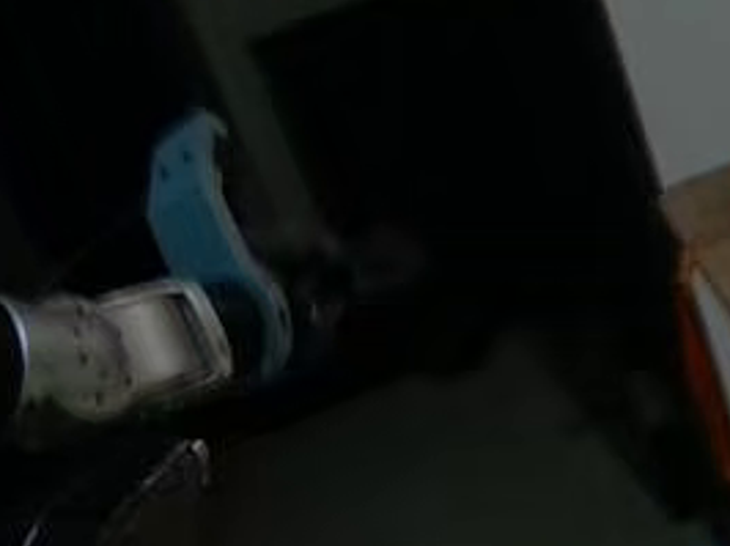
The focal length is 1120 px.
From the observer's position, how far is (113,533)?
8.0 centimetres

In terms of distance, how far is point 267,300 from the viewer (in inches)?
17.83

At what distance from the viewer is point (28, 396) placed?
0.382 m

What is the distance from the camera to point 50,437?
1.285 feet

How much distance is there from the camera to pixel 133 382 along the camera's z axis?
1.354 feet

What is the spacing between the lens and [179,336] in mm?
428
